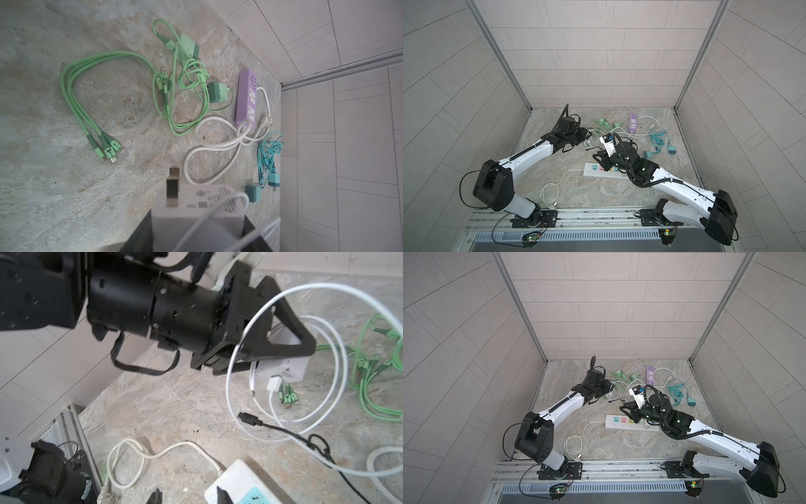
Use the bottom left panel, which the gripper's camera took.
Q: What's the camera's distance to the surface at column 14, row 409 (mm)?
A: 525 mm or so.
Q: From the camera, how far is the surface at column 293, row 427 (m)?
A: 0.331 m from the camera.
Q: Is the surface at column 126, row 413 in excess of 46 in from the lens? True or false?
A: false
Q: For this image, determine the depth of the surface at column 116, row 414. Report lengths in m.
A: Around 0.509 m.
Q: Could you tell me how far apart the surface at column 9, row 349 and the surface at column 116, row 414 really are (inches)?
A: The distance is about 12.3 in.
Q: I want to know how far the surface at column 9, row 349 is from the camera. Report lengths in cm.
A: 47.8 cm.
